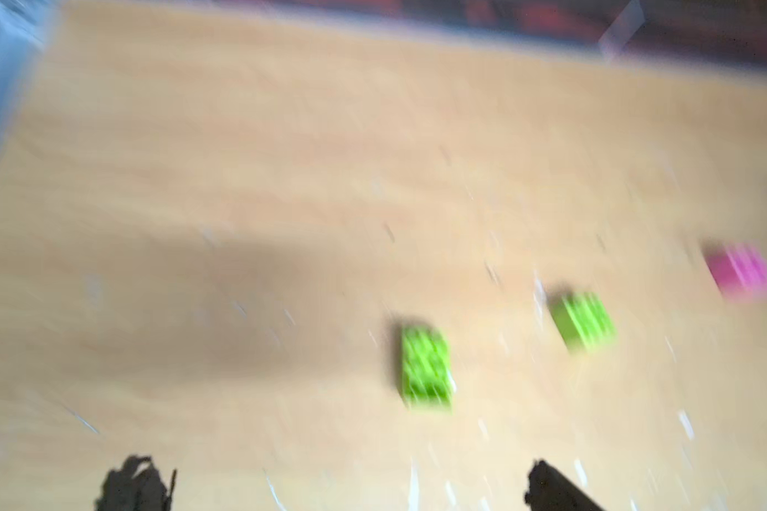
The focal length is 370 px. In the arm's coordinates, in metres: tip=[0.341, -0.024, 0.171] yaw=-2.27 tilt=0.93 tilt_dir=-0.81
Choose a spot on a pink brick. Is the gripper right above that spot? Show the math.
Pink brick: at (735, 263)
Where the gripper would land: (301, 474)
Gap right in the image ≈ 0.379 m
Gap up in the image ≈ 0.158 m
Image right, in the arm's axes = (cos(yaw), sin(yaw)) = (cos(-2.27), sin(-2.27)) = (-0.644, -0.765)
Image up, in the arm's axes = (-sin(yaw), cos(yaw)) = (0.765, -0.644)
Move = gap right * image right + gap up * image up = 0.379 * (-0.644, -0.765) + 0.158 * (0.765, -0.644) = (-0.123, -0.392) m
Target = tip + move = (0.341, -0.024) + (-0.123, -0.392) = (0.218, -0.416) m
Length of the move = sqrt((-0.123)^2 + (-0.392)^2) = 0.411 m
Lined up (within 0.02 m)? 0.411 >= 0.02, so no
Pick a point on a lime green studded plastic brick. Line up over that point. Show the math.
Lime green studded plastic brick: at (425, 349)
Where the gripper would land: (301, 474)
Gap right in the image ≈ 0.085 m
Gap up in the image ≈ 0.076 m
Image right, in the arm's axes = (cos(yaw), sin(yaw)) = (cos(-2.27), sin(-2.27)) = (-0.644, -0.765)
Image up, in the arm's axes = (-sin(yaw), cos(yaw)) = (0.765, -0.644)
Move = gap right * image right + gap up * image up = 0.085 * (-0.644, -0.765) + 0.076 * (0.765, -0.644) = (0.003, -0.114) m
Target = tip + move = (0.341, -0.024) + (0.003, -0.114) = (0.344, -0.138) m
Length of the move = sqrt(0.003^2 + (-0.114)^2) = 0.114 m
Lined up before moving (within 0.02 m)? 0.114 >= 0.02, so no
